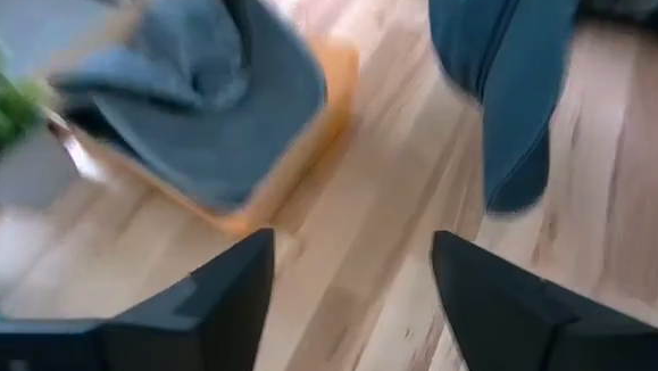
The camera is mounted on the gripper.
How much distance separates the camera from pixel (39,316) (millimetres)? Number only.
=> 286
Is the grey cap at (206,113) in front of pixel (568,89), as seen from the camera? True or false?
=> True.
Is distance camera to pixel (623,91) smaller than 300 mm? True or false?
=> False.
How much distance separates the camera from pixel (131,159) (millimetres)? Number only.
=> 280
